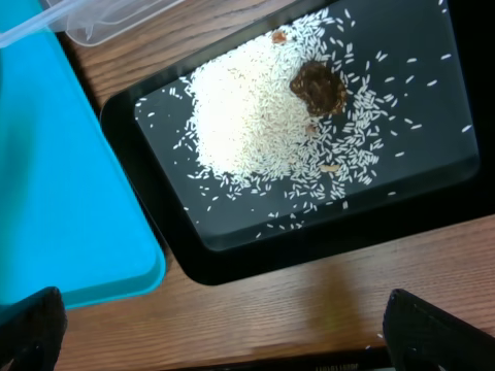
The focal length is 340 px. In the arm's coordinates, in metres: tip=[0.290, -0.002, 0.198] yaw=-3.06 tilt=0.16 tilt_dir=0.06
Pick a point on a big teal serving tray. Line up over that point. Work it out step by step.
Big teal serving tray: at (21, 220)
Spot straight below the gripper: (262, 128)
Gap right in the image ≈ -0.259 m
Gap up in the image ≈ -0.118 m
Image right, in the arm's axes = (cos(yaw), sin(yaw)) = (cos(-3.06), sin(-3.06)) = (-0.997, -0.082)
Image up, in the arm's axes = (-sin(yaw), cos(yaw)) = (0.082, -0.997)
Move = gap right * image right + gap up * image up = -0.259 * (-0.997, -0.082) + (-0.118) * (0.082, -0.997) = (0.249, 0.139) m
New position = tip + move = (0.290, -0.002) + (0.249, 0.139) = (0.539, 0.137) m
Distance to move = sqrt(0.249^2 + 0.139^2) = 0.285 m
Lined up before the move (within 0.02 m)? 0.285 >= 0.02, so no
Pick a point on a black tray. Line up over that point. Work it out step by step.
Black tray: at (469, 181)
Spot straight below the gripper: (262, 128)
Gap right in the image ≈ 0.168 m
Gap up in the image ≈ -0.036 m
Image right, in the arm's axes = (cos(yaw), sin(yaw)) = (cos(-3.06), sin(-3.06)) = (-0.997, -0.082)
Image up, in the arm's axes = (-sin(yaw), cos(yaw)) = (0.082, -0.997)
Move = gap right * image right + gap up * image up = 0.168 * (-0.997, -0.082) + (-0.036) * (0.082, -0.997) = (-0.170, 0.022) m
New position = tip + move = (0.290, -0.002) + (-0.170, 0.022) = (0.120, 0.020) m
Distance to move = sqrt((-0.170)^2 + 0.022^2) = 0.171 m
Lined up before the move (within 0.02 m)? 0.171 >= 0.02, so no
